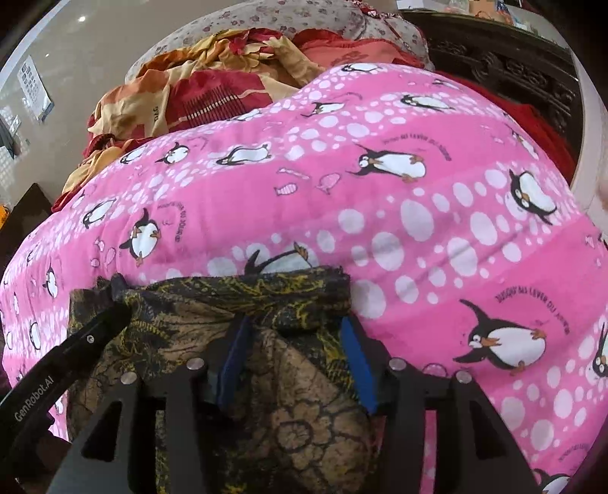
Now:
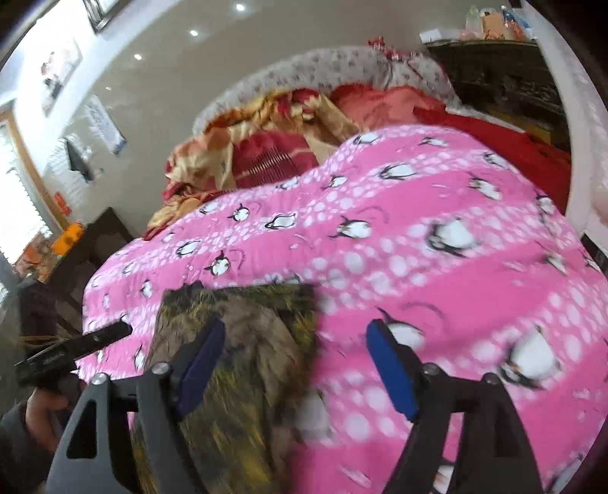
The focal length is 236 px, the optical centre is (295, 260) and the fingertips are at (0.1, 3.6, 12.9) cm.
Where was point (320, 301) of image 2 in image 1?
[355, 295]
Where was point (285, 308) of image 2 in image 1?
[293, 323]
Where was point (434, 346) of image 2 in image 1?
[549, 353]
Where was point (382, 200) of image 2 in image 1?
[424, 128]
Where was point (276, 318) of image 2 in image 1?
[278, 344]
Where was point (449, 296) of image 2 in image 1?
[550, 279]
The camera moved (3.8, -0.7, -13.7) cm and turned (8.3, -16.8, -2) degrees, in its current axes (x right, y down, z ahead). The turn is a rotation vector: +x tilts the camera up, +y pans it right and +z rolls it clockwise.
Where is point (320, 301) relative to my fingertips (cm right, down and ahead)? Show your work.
Same point in image 1: (355, 295)
Lens distortion: small
With the camera's turn undone = (355, 295) rotated by (-8.3, 16.8, 2) degrees = (439, 342)
Disparity in x = 439 - 320 = 119 px
Pixels from centre = 439 - 295 = 144 px
Depth = (focal length × move right - pixels from centre × move ahead) / disparity = (236 × 3.8 - 144 × (-13.7)) / 119 = (896.8 - (-1972.8)) / 119 = 2869.6 / 119 = 24.1 cm
Right of the camera = (x - centre x) × depth / focal length = (320 - 295) × 24.1 / 236 = 2.6 cm
Down from the camera = (y - centre y) × depth / focal length = (301 - 260) × 24.1 / 236 = 4.2 cm
From the fingertips = (right, down, depth) - fingertips = (2.6, 4.2, 24.1) - (0.1, 3.6, 12.9) = (2.5, 0.6, 11.2) cm
Between the fingers? no
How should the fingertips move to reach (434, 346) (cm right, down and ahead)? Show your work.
Same point in image 1: (549, 353)
Lens distortion: too large to triangulate
Depth by eye ≈ 14.6 cm
Right of the camera ≈ 10.4 cm
Down from the camera ≈ 6.5 cm
From the fingertips = (right, down, depth) - fingertips = (10.4, 6.5, 14.6) - (0.1, 3.6, 12.9) = (10.3, 2.9, 1.7) cm
Between the fingers? no
